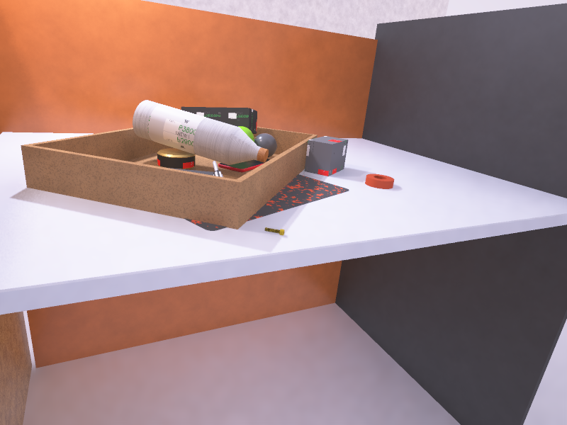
Of the bottle at (x=195, y=134) and the ball at (x=266, y=143), the camera is closer to the bottle.
Of the point at (x=147, y=193) and the point at (x=161, y=115), the camera is closer to the point at (x=147, y=193).
Of the box at (x=325, y=155) and the point at (x=406, y=290), the camera is closer to the box at (x=325, y=155).
Of the point at (x=254, y=321) and the point at (x=373, y=373), the camera is closer to the point at (x=373, y=373).
Of the point at (x=175, y=139) and the point at (x=139, y=338), the camera is closer to the point at (x=175, y=139).
